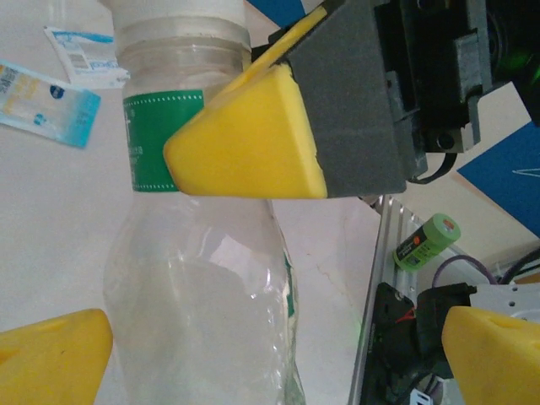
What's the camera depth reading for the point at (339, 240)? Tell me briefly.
Approximately 20.6in.
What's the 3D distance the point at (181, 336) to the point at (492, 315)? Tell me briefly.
Approximately 3.3in.
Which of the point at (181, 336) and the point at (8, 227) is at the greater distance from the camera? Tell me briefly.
The point at (8, 227) is the more distant one.
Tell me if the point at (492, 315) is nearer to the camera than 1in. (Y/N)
N
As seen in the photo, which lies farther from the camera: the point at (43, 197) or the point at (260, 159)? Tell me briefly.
It's the point at (43, 197).
